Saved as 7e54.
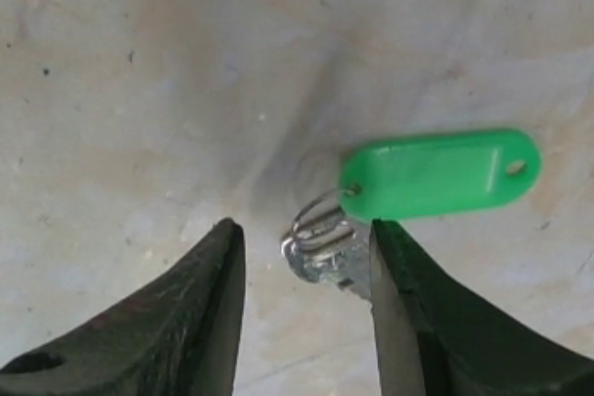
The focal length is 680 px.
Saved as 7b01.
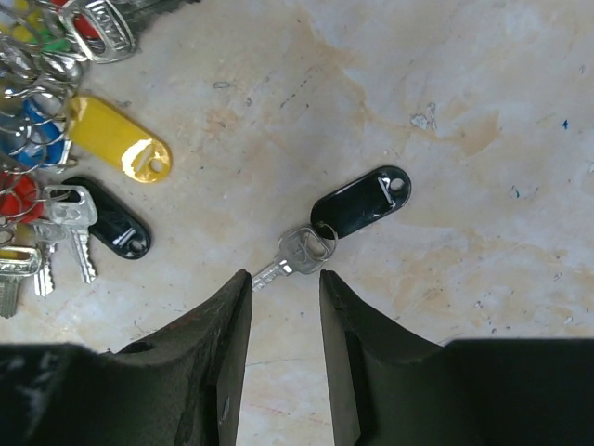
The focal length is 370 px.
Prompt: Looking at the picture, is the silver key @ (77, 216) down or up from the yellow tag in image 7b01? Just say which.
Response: down

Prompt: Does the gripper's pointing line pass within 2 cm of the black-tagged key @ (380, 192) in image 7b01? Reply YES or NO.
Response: NO

